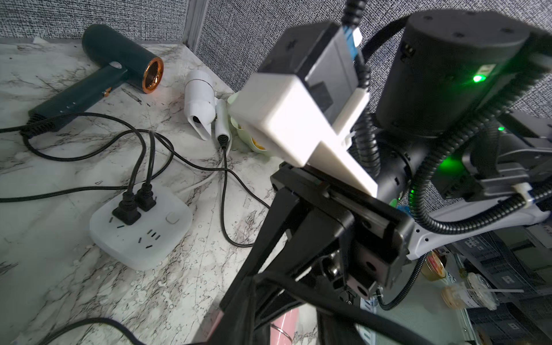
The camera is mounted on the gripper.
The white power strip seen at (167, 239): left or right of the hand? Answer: I'm going with left.
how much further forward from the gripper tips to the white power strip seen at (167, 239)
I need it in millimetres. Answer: 135 millimetres.
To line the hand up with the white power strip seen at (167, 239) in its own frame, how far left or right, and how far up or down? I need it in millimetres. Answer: It's 156 millimetres left and 102 millimetres down in the gripper's frame.
